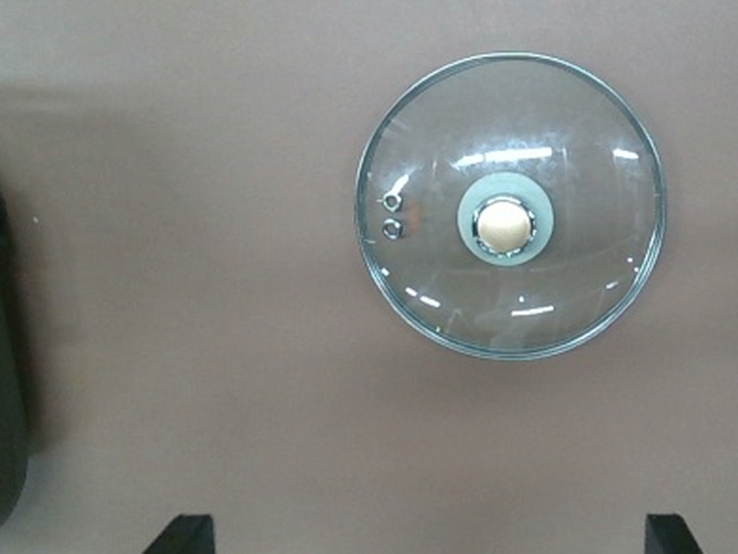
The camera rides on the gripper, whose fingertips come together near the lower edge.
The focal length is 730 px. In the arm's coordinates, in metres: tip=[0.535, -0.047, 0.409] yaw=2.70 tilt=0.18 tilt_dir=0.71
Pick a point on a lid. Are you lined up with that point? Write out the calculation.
Lid: pixel (513, 185)
Spot straight below the gripper: (501, 212)
Offset right in the image ≈ 0.008 m
Offset up in the image ≈ 0.016 m
Image right, in the arm's axes = (cos(yaw), sin(yaw)) = (cos(2.70), sin(2.70)) = (-0.904, 0.427)
Image up, in the arm's axes = (-sin(yaw), cos(yaw)) = (-0.427, -0.904)
Move = offset right × image right + offset up × image up = 0.008 × (-0.904, 0.427) + 0.016 × (-0.427, -0.904) = (-0.014, -0.011) m
New position = tip + move = (0.535, -0.047) + (-0.014, -0.011) = (0.521, -0.058) m
Length of the move = √((-0.014)² + (-0.011)²) = 0.018 m
Lined up (within 0.02 m)? 0.018 < 0.02, so yes
